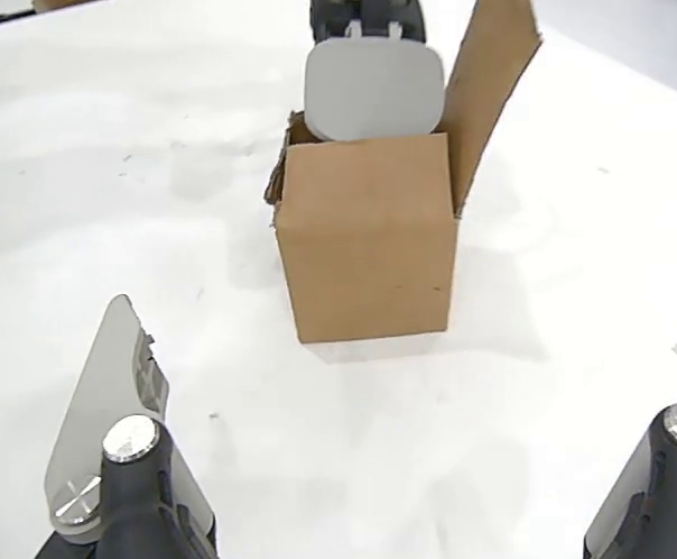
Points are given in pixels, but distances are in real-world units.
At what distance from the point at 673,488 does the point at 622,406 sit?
20.5 centimetres

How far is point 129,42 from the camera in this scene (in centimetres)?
57.1

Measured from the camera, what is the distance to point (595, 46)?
187.9 cm

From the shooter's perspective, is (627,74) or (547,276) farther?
(627,74)

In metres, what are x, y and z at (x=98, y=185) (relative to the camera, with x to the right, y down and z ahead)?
(-0.173, -0.064, 0.406)

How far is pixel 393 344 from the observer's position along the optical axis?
0.29m

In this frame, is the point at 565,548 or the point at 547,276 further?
the point at 547,276

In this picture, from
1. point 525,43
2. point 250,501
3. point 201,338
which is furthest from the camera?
point 201,338

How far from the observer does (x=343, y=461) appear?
0.806ft

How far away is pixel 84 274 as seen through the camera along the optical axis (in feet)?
1.14

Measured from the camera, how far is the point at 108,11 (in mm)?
630

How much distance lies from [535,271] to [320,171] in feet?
0.48

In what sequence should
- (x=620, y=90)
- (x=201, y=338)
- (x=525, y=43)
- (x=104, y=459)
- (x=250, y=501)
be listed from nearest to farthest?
(x=104, y=459), (x=525, y=43), (x=250, y=501), (x=201, y=338), (x=620, y=90)

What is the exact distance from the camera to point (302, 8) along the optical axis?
60.1 cm

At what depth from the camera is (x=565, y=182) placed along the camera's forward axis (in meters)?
0.36

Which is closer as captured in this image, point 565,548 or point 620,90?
point 565,548

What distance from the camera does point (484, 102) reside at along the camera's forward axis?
0.709 ft

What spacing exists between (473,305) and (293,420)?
0.11 meters

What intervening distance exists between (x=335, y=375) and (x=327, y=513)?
0.07 metres

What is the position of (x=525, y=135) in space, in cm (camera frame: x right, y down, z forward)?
(13.8, -11.0, 40.7)

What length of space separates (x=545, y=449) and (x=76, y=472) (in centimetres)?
20.1

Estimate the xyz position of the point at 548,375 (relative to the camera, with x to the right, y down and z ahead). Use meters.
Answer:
(0.101, 0.052, 0.262)

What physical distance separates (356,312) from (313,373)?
3.8 centimetres
